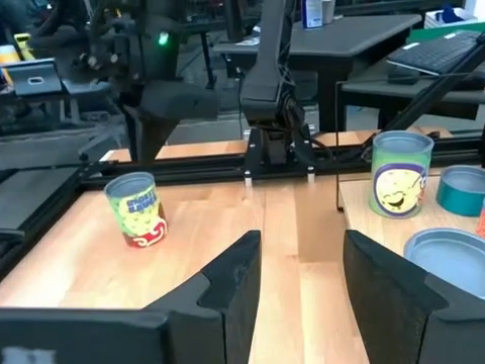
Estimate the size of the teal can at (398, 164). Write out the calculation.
Physical size ≈ 9.9 cm
Edge pixels: (388, 216), (405, 132)
Size in pixels = √((405 - 388)² + (216 - 132)²) = 86 px
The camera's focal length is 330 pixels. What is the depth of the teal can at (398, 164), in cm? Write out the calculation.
Distance = focal length × physical size / size in pixels = 330 × 9.9 / 86 = 38.0 cm
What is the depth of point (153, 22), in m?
0.303
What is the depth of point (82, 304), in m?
0.374
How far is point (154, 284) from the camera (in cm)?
39.0
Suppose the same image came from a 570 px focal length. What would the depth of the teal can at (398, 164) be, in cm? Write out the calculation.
Distance = focal length × physical size / size in pixels = 570 × 9.9 / 86 = 65.6 cm
